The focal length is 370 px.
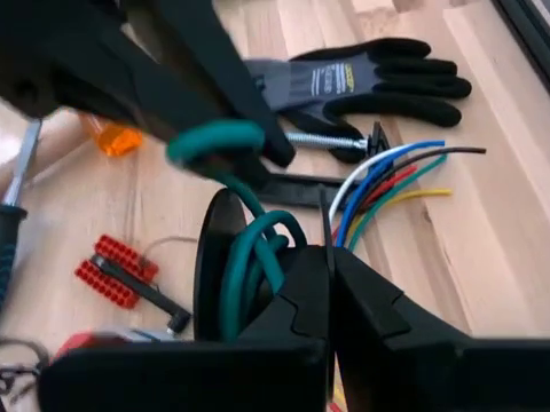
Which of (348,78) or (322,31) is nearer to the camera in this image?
(348,78)

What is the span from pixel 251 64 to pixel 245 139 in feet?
1.092

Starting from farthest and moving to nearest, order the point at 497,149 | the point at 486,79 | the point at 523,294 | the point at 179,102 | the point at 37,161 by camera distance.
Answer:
the point at 37,161 > the point at 486,79 > the point at 497,149 > the point at 523,294 > the point at 179,102

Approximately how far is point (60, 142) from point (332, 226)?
0.310 metres

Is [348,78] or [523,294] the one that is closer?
[523,294]

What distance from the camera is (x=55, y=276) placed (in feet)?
1.201

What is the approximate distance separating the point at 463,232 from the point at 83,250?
35.3cm

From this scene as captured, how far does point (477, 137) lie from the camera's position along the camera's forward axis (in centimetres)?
33.0

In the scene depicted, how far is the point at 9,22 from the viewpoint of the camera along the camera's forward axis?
0.258 ft

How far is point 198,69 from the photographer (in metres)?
0.092

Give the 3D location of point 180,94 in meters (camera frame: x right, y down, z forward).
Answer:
(-0.022, -0.027, 0.088)

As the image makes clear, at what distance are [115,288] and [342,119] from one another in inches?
10.14

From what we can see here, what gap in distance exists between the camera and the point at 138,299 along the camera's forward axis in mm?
334

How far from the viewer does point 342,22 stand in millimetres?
430

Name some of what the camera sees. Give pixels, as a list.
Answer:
- cords (399, 177)

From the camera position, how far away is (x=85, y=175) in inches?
16.25

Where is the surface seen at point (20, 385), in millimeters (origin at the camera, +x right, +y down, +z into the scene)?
(-210, 148, 311)

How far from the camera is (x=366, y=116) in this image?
0.363 meters
